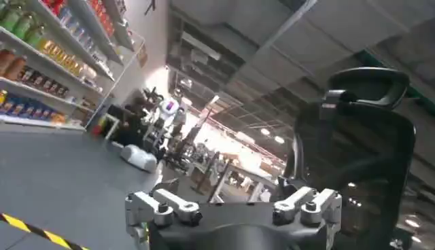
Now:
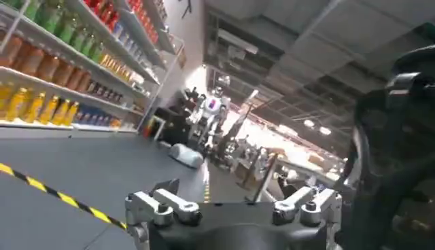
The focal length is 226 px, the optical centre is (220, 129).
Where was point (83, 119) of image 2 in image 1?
[14, 111]
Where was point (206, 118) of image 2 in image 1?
[164, 120]
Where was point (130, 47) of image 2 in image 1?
[80, 37]
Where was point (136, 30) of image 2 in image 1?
[89, 19]
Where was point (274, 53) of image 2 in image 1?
[236, 61]
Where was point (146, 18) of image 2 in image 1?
[101, 8]
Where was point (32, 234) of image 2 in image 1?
out of view
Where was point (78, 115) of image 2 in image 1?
[6, 105]
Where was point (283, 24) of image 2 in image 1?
[245, 35]
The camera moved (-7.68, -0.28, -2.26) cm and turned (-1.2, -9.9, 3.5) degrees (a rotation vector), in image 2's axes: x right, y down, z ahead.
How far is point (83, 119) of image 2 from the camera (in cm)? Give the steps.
Match in image 1: (14, 111)
Lens distortion: small
With the camera's turn undone = (14, 111) rotated by (1.2, 9.9, -3.5) degrees = (75, 119)
Shift in x = 75 − 83 = -8 px, too small to triangulate
Depth ≈ 245.5 cm
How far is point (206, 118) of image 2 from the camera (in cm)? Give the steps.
Match in image 1: (164, 120)
Lens distortion: small
With the camera's turn undone = (164, 120) rotated by (1.2, 9.9, -3.5) degrees = (204, 118)
Shift in x = 204 − 206 = -2 px, too small to triangulate
Depth ≈ 436.7 cm
